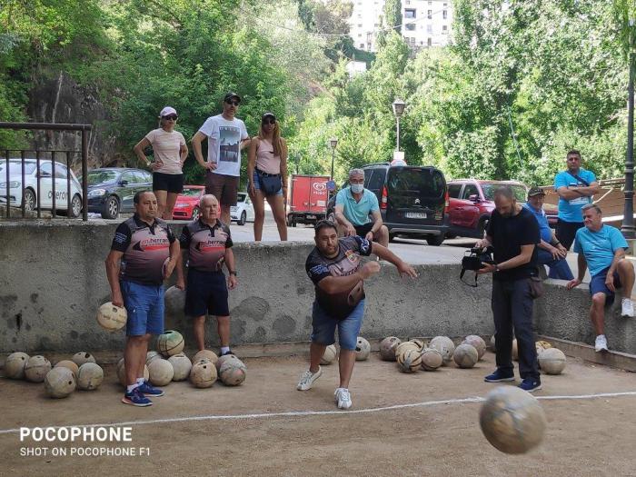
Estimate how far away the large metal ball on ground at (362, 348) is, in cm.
1063.3
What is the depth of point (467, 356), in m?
10.273
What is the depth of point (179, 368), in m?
9.242
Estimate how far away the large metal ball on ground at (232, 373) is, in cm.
910.2
